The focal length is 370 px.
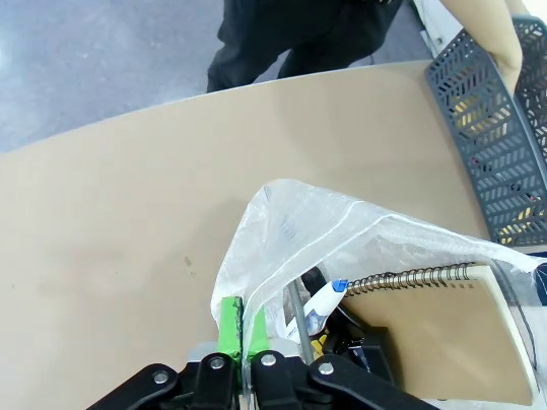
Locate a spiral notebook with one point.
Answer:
[443,330]

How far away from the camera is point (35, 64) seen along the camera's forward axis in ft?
4.04

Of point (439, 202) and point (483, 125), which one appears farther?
point (439, 202)

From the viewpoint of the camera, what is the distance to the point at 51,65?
1246 mm

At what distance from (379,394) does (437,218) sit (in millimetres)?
385

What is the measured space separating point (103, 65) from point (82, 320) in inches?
50.35

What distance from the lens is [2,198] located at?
321 millimetres

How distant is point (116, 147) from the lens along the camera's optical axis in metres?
0.36

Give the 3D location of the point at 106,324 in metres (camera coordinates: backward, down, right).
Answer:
(-0.325, 0.117, -0.166)

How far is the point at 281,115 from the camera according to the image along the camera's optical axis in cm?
40.8

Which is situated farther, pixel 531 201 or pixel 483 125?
pixel 483 125

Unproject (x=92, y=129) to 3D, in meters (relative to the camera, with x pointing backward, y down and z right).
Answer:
(-0.358, -0.083, -0.193)

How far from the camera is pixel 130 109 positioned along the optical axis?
1278 millimetres

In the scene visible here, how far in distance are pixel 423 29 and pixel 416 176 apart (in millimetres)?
1647

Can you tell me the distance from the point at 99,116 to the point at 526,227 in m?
1.35

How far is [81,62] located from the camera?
127.5 cm

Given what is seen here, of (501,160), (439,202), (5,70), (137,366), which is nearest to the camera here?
(137,366)

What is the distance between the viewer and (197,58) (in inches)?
54.04
